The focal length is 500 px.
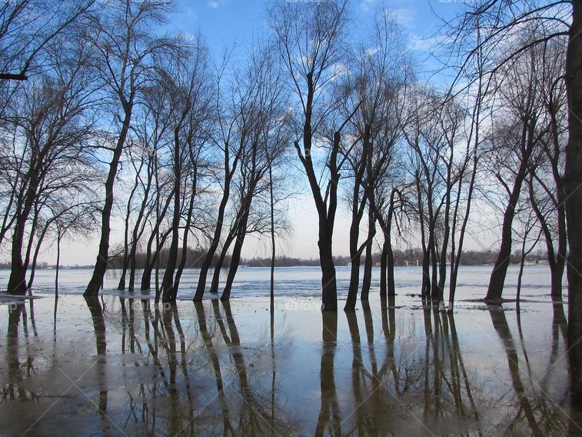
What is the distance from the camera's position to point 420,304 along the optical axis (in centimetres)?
2290

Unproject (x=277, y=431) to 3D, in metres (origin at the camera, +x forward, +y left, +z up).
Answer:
(5.15, 0.14, -2.16)

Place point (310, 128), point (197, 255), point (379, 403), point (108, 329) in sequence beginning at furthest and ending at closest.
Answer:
point (197, 255)
point (310, 128)
point (108, 329)
point (379, 403)

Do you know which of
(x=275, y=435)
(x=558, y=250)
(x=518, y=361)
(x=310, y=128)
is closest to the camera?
(x=275, y=435)

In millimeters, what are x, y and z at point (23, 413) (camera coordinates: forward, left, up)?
(5661, 2987, -2170)

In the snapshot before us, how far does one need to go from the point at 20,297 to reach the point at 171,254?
768cm

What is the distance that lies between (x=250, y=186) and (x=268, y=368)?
17397 mm

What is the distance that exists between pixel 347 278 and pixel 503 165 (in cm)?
3700

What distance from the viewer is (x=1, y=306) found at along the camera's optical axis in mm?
19466

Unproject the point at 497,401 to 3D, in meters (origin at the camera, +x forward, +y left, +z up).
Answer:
(6.27, -2.55, -2.26)

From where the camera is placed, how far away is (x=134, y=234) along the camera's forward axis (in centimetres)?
3314

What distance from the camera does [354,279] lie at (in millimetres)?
19299

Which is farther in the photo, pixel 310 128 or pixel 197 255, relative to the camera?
pixel 197 255

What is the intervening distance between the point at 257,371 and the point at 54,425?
329 centimetres

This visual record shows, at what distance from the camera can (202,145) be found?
81.7 ft

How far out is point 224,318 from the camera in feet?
52.9

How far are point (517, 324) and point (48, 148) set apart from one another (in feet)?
61.0

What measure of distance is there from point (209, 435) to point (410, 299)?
22.4 meters

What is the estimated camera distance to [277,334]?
40.5 feet

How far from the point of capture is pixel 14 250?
25785 millimetres

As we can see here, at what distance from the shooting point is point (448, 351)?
996 centimetres

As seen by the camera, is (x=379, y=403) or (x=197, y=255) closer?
(x=379, y=403)
